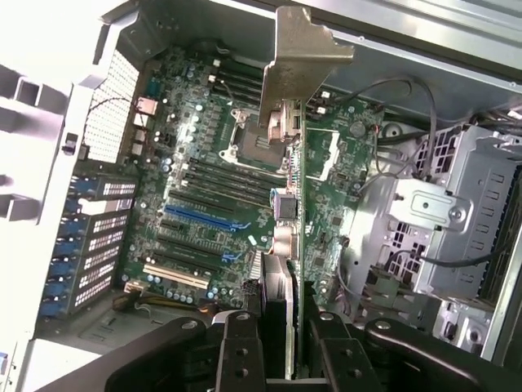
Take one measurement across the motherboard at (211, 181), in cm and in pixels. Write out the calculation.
Real size ~ 30.2 cm
Endpoints: (128, 161), (352, 217)
Size in pixels = sqrt((352 - 128)**2 + (217 - 161)**2) = 231 px
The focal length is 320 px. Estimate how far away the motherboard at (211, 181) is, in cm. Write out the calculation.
Distance = focal length * real size / size in pixels = 320 * 30.2 / 231 = 41.8 cm
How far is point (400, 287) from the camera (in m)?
0.362
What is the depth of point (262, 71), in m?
0.420
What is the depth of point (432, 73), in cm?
29.8
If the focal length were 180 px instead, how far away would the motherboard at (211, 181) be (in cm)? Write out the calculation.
Distance = focal length * real size / size in pixels = 180 * 30.2 / 231 = 23.5 cm
